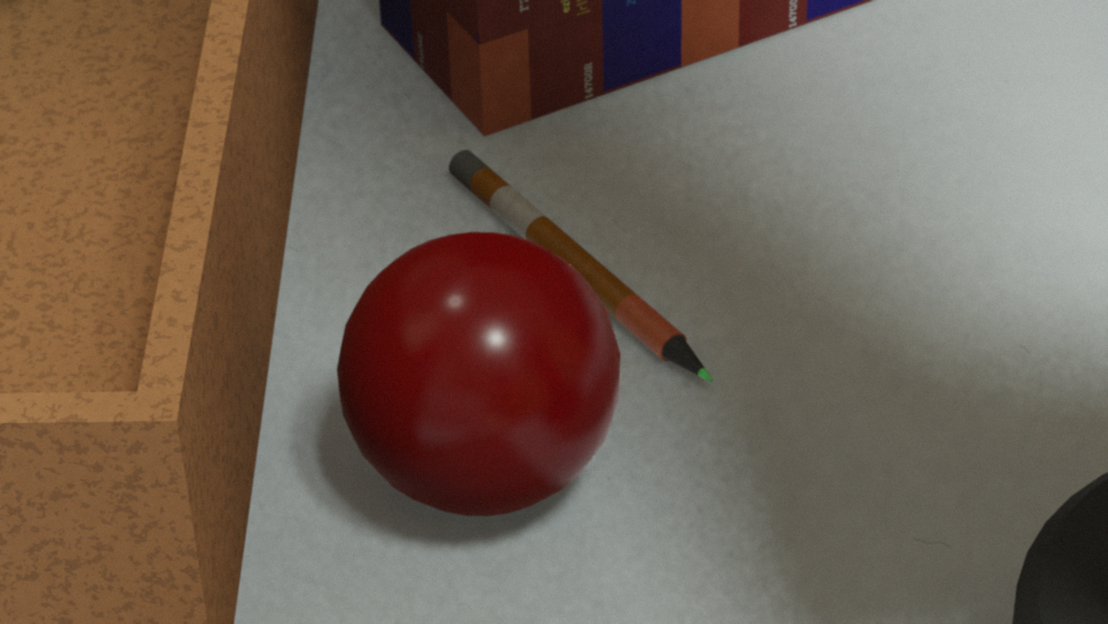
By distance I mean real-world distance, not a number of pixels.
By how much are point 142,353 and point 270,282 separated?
0.104 feet

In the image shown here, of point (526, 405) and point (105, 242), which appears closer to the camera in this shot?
point (526, 405)

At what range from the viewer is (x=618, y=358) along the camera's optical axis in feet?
1.800

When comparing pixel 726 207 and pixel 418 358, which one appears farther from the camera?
pixel 726 207

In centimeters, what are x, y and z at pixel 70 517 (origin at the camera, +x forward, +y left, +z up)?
(49.0, 8.6, -3.6)

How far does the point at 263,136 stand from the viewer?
0.596m

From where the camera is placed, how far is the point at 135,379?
0.593 meters

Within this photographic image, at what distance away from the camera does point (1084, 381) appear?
0.589m

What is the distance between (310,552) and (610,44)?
0.553 ft

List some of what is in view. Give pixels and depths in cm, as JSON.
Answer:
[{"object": "ball", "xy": [479, 373], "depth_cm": 52.5}]

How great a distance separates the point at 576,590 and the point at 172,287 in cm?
10.4

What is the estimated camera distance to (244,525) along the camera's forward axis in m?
0.559

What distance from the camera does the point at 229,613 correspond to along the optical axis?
0.536 meters

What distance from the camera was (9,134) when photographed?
26.10 inches

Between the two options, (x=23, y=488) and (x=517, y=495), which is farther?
(x=517, y=495)

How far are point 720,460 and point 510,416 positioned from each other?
0.211 feet

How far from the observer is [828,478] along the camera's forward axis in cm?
56.8

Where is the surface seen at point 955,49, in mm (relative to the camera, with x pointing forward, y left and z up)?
(685, -100, 65)
